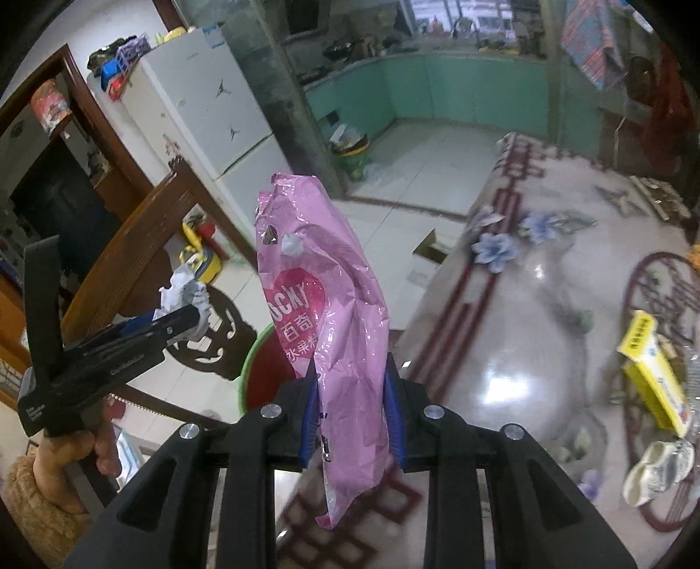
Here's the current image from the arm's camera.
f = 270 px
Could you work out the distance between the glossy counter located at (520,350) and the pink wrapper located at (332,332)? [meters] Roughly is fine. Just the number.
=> 0.22
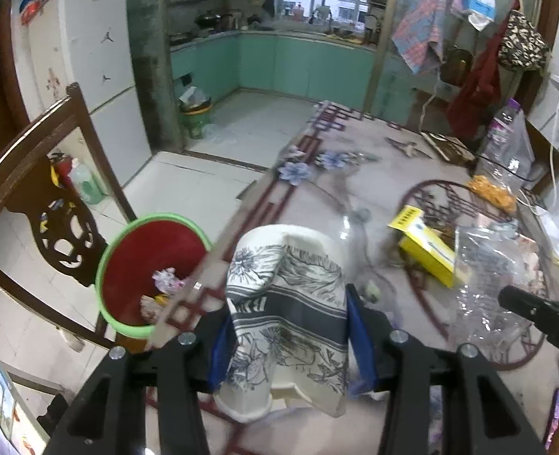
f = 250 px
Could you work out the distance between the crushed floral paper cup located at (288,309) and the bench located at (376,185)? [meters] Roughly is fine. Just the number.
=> 0.39
